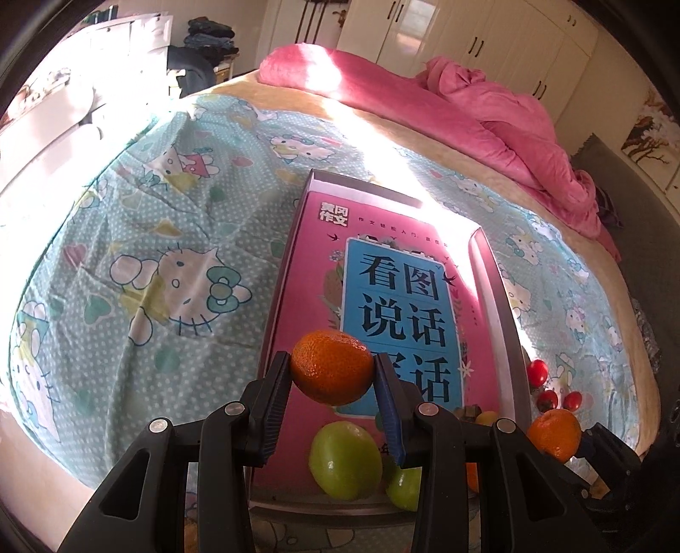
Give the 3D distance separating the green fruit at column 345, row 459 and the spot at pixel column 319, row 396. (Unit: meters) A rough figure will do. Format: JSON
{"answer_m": 0.05}
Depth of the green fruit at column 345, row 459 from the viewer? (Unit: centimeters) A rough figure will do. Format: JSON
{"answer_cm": 12}
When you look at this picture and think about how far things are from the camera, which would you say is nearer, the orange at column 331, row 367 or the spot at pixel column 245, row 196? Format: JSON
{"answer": "orange at column 331, row 367"}
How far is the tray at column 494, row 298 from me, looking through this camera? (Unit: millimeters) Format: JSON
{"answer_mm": 250}
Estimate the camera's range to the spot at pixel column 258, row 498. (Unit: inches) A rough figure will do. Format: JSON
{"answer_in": 5}
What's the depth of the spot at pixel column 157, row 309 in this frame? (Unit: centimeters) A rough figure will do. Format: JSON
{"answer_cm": 16}
